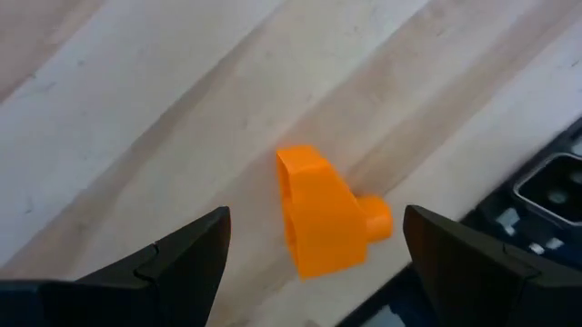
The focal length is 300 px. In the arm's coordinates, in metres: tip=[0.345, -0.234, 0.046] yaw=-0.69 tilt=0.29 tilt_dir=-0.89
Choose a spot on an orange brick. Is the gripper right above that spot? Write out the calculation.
Orange brick: at (323, 222)
Spot straight below the gripper: (300, 187)
Offset right in the picture: about 0.012 m
Offset up in the picture: about -0.020 m
Picture right, in the arm's axes = (cos(yaw), sin(yaw)) = (cos(-0.69), sin(-0.69)) = (0.771, -0.637)
Picture up, in the arm's axes = (-sin(yaw), cos(yaw)) = (0.637, 0.771)
Move = offset right * picture right + offset up * picture up = 0.012 * (0.771, -0.637) + (-0.020) * (0.637, 0.771) = (-0.003, -0.023) m
New position = tip + move = (0.345, -0.234) + (-0.003, -0.023) = (0.342, -0.257) m
Distance to move = sqrt((-0.003)^2 + (-0.023)^2) = 0.023 m
Lined up (within 0.02 m)? 0.023 >= 0.02, so no
